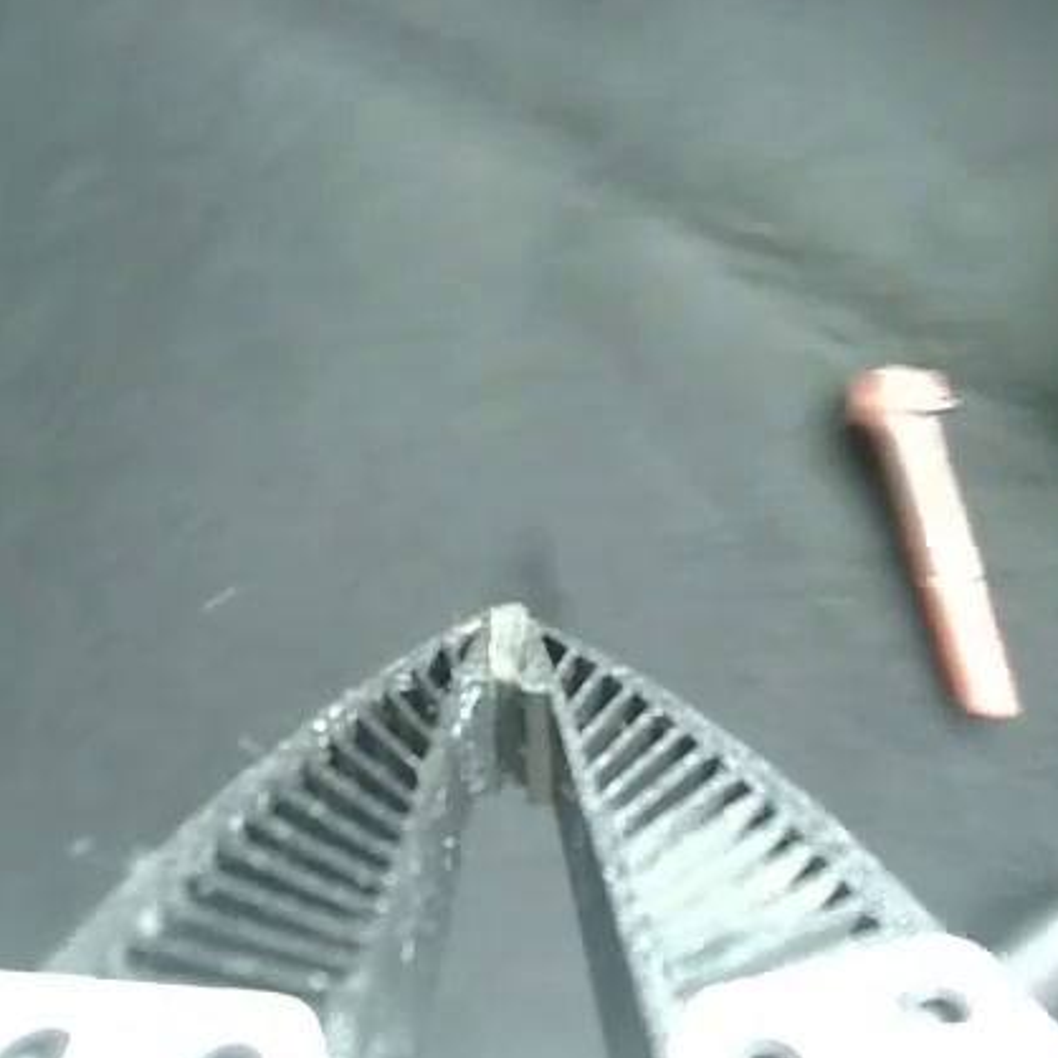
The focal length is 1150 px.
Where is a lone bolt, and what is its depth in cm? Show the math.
Location: (935, 537)
Opposite edges: (886, 368), (1014, 715)
Size in pixels = √((1014 - 886)² + (715 - 368)²) = 370 px
Physical size ≈ 7.7 cm
Depth = focal length × physical size / size in pixels = 1150 × 7.7 / 370 = 23.9 cm
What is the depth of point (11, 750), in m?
0.204
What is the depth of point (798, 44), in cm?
25.1
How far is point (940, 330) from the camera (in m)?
0.250
